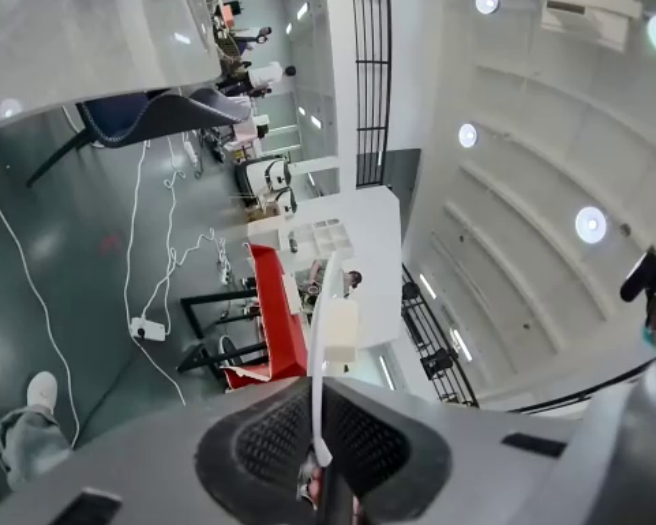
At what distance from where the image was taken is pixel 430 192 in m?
6.045

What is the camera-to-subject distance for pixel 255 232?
153.87 inches

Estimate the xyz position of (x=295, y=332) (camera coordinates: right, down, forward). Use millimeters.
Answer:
(-187, 404, 1141)

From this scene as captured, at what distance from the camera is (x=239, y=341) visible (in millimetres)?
2106

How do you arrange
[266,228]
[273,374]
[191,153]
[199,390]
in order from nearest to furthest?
1. [273,374]
2. [199,390]
3. [191,153]
4. [266,228]

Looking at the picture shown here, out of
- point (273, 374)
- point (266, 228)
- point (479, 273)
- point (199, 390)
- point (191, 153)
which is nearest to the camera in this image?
point (273, 374)

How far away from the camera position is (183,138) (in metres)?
1.779

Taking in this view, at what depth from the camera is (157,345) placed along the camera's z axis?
910 mm

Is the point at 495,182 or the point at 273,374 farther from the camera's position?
the point at 495,182

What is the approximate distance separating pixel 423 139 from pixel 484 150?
5.584ft

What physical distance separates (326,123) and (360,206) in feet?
7.557

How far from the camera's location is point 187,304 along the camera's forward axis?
1293 mm

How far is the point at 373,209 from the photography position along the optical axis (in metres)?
4.622

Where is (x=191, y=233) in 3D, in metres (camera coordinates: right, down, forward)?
(-1.275, -0.286, 1.706)

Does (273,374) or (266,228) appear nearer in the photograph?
(273,374)

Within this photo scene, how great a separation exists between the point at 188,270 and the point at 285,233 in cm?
248.6

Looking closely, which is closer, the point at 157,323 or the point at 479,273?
the point at 157,323

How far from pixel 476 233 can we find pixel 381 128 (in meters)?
3.663

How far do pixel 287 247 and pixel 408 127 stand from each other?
14.759 feet

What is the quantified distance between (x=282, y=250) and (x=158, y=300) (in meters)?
2.735

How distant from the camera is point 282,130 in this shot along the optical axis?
5265mm

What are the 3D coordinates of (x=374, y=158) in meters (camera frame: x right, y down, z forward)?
(1.277, -2.826, 5.303)

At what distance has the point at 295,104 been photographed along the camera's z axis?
16.175ft
